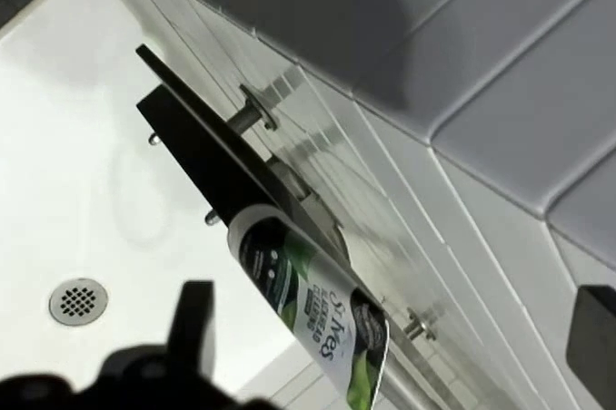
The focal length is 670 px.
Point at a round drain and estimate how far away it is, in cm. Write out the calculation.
Position in the image: (79, 302)
Edge pixels: (48, 302), (107, 302)
Span in the image = 107 - 48 = 59 px
True span ≈ 11.8 cm
Depth = focal length × true span / span in the image = 670 × 11.8 / 59 = 134.0 cm
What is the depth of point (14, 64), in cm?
109.6
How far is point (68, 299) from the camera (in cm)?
135.9
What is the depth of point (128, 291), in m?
1.416
